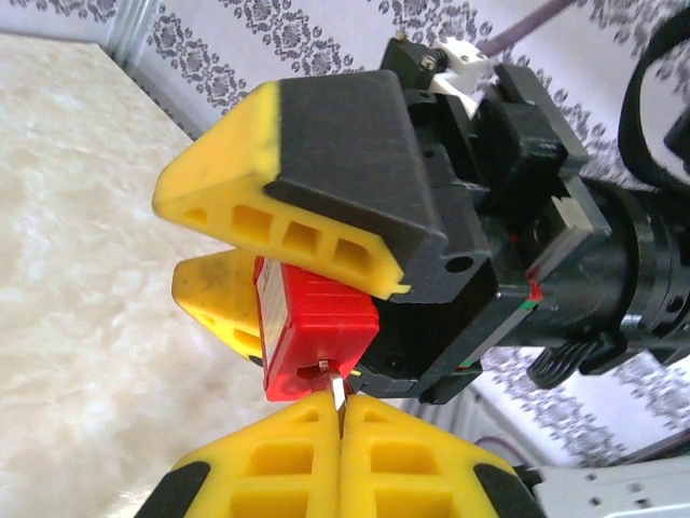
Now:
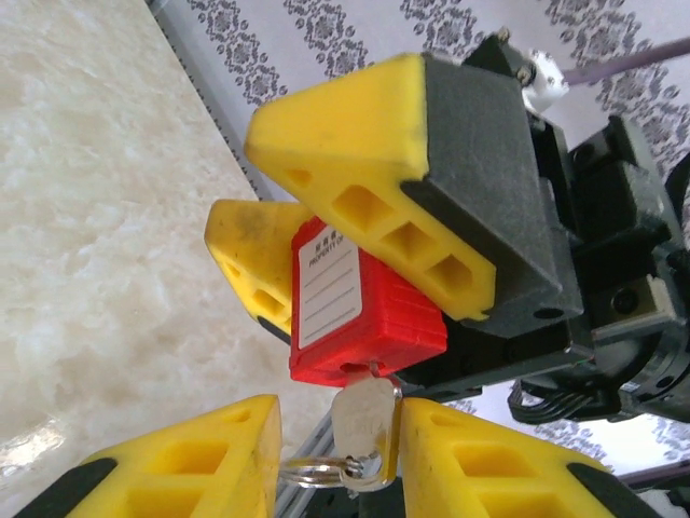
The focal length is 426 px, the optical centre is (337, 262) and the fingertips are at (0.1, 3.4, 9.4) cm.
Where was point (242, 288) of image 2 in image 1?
[222, 333]
